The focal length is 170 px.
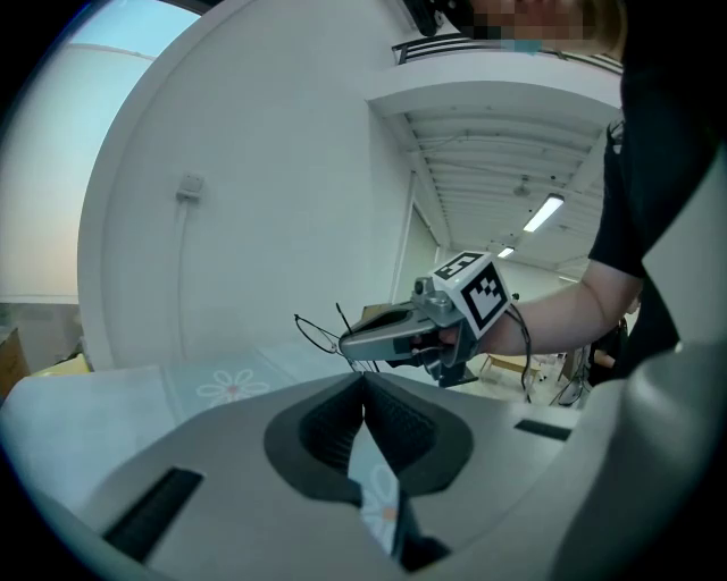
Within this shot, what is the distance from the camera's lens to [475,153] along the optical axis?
140.5 centimetres

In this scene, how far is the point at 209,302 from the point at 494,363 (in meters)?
3.24

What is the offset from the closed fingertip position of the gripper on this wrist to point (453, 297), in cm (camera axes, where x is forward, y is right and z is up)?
(4.1, 7.8, 4.5)

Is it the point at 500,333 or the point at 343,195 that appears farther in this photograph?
the point at 343,195

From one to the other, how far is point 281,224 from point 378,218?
91.0 centimetres

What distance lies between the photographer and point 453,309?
0.16 metres

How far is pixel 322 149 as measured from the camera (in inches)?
29.96

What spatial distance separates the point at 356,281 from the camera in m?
1.33

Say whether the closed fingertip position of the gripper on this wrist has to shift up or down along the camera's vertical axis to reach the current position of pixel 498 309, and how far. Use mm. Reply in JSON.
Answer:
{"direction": "up", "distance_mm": 32}

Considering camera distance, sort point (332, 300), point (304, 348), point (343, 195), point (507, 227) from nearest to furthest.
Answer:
point (304, 348)
point (343, 195)
point (332, 300)
point (507, 227)

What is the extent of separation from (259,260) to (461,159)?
2314mm

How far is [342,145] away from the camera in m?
0.86

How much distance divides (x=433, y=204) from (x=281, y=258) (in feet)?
8.68

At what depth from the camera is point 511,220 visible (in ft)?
7.97

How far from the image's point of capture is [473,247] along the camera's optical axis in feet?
13.81

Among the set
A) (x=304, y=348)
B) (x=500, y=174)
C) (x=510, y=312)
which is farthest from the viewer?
(x=500, y=174)

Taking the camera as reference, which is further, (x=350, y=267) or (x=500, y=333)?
(x=350, y=267)

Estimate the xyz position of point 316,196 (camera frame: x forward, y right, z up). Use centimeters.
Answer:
(83.2, -24.7, 49.2)

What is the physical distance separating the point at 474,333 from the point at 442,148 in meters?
2.24

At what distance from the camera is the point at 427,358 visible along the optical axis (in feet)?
0.65

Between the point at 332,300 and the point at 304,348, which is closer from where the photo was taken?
the point at 304,348

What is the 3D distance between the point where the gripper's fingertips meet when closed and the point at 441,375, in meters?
0.12

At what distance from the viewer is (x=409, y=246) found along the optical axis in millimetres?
2641

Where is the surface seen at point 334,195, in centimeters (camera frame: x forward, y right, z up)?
(93.1, -16.7, 55.2)

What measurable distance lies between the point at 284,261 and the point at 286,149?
52.9 centimetres

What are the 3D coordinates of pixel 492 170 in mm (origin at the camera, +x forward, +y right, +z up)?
(1546, 1572, 1444)

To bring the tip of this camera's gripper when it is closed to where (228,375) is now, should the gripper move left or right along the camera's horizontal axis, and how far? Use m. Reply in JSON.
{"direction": "left", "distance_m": 0.323}
